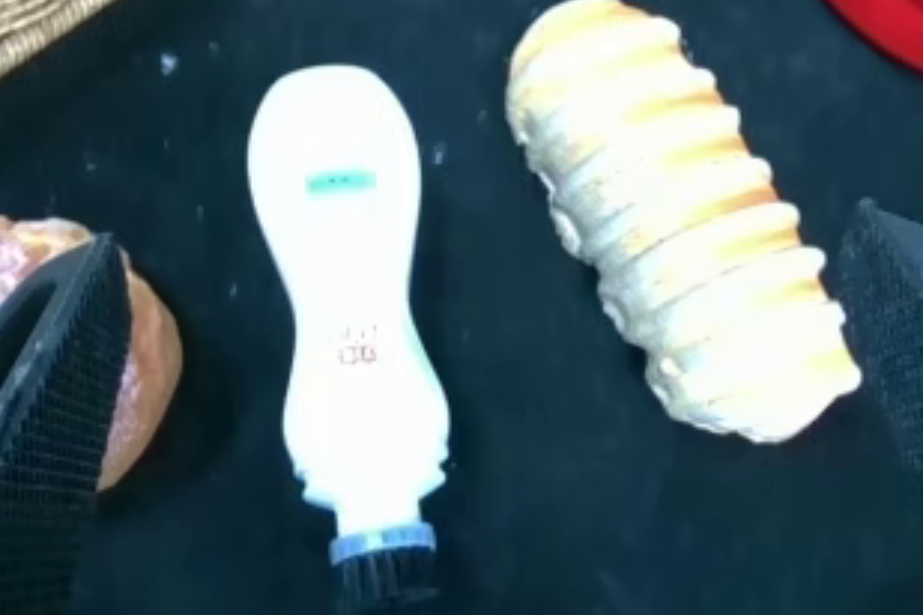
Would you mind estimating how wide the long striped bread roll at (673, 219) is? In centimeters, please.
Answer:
5.8
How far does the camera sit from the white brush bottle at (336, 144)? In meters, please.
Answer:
0.267
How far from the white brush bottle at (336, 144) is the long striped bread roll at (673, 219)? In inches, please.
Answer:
3.8
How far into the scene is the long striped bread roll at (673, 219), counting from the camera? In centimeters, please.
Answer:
27.0
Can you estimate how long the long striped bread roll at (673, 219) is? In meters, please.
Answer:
0.144
